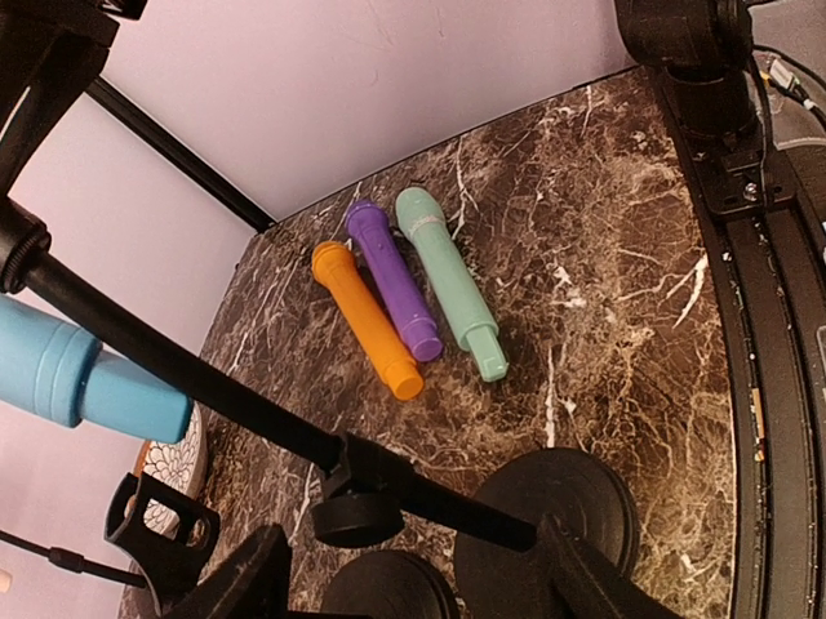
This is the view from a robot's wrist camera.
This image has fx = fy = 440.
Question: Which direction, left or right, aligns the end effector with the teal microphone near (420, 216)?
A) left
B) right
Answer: B) right

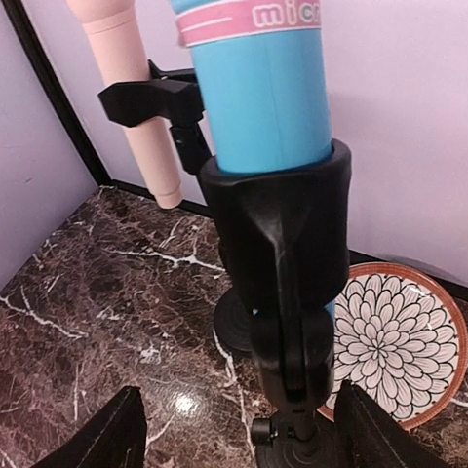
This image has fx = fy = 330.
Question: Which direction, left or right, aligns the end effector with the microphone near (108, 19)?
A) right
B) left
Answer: B) left

